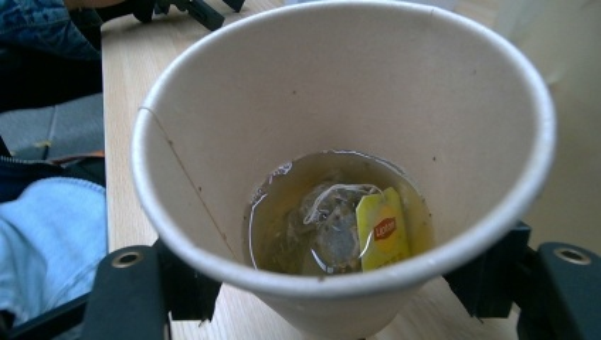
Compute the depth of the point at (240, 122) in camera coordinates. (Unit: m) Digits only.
0.100
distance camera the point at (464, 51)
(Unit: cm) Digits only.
7.5
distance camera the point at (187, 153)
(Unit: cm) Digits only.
8.3
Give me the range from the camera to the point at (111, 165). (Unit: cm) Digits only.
23.3
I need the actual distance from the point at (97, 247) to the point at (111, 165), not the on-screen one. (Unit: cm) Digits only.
6.2
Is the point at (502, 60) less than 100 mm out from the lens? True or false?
True.
